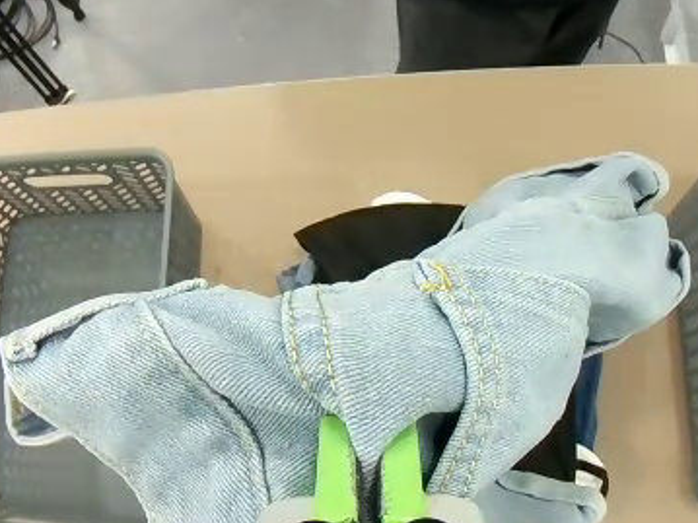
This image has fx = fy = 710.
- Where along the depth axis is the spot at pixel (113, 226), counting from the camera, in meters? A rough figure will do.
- I'd estimate 0.64 meters.
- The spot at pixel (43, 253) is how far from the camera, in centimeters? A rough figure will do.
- I'd say 64 centimeters.
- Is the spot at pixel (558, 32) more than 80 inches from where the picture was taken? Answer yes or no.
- no
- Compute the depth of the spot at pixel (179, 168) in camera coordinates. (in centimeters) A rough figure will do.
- 66 centimeters or so.
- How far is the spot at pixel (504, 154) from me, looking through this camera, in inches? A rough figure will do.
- Approximately 25 inches.
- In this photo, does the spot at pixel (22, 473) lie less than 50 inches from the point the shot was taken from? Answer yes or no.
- yes
